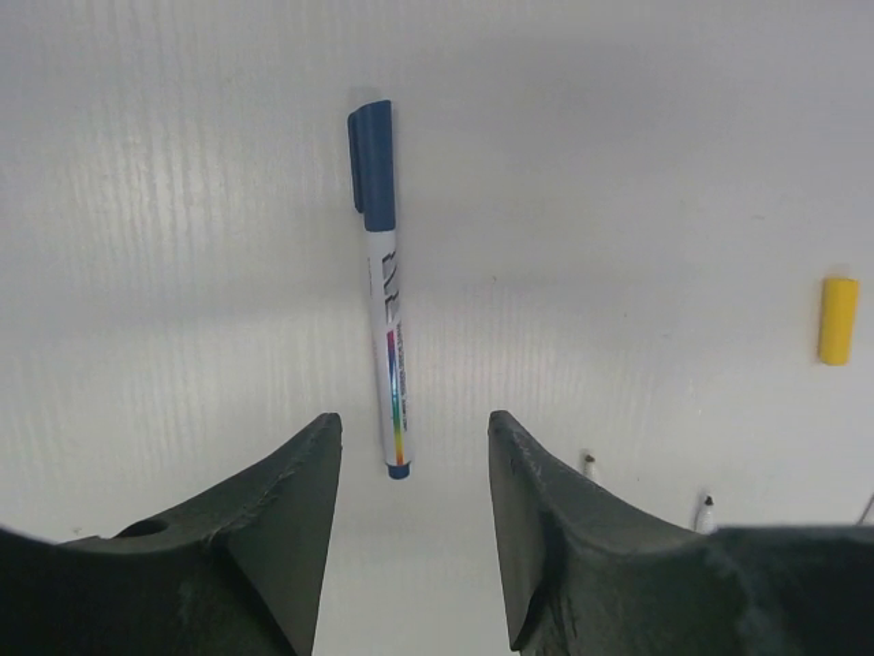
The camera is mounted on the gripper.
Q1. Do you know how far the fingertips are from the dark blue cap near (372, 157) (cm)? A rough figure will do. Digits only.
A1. 9

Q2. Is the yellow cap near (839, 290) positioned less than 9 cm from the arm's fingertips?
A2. No

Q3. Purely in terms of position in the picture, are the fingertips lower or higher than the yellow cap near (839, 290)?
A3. Lower

